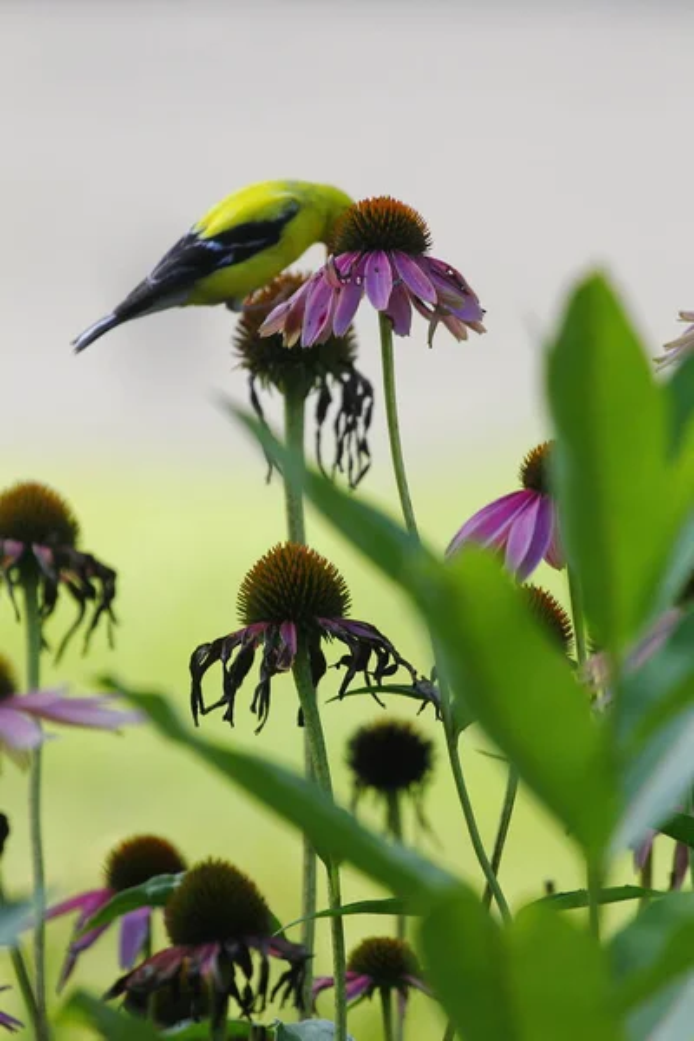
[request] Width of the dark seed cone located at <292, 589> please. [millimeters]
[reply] roughly 33 mm
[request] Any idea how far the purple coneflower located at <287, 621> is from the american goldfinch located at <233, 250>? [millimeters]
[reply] roughly 299 mm
